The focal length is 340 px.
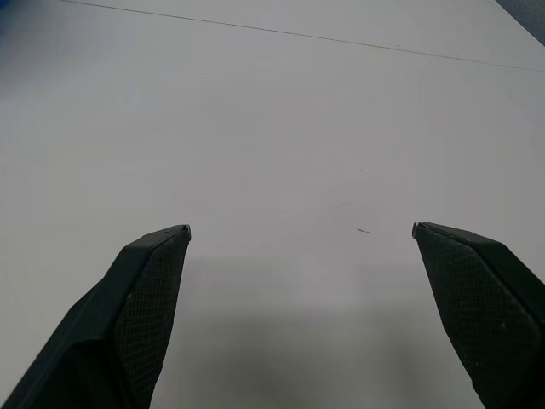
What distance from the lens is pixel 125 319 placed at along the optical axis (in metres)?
0.061

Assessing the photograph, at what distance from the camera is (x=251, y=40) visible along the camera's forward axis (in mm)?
268

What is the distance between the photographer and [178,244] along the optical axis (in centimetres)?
9.2

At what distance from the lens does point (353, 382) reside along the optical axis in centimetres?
11.5

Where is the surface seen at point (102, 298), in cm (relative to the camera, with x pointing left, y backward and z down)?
(3.1, -6.2, 1.7)

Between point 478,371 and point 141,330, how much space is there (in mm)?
71

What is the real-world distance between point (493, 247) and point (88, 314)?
0.273ft

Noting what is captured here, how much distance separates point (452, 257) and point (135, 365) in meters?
0.075

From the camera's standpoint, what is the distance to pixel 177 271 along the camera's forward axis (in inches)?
3.55

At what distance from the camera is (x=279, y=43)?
0.274 m

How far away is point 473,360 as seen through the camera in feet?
0.240

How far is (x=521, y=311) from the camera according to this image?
0.060 m

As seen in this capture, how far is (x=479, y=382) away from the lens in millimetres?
71

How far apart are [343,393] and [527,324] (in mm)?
71

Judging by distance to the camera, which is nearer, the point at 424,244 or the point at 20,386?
the point at 20,386

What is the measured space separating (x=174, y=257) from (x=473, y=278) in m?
0.071

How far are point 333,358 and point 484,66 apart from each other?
0.333 meters

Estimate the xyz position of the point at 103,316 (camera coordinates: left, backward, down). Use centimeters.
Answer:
(2.9, -5.8, 2.0)

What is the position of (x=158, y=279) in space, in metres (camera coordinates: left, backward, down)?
(0.025, -0.076, 0.017)
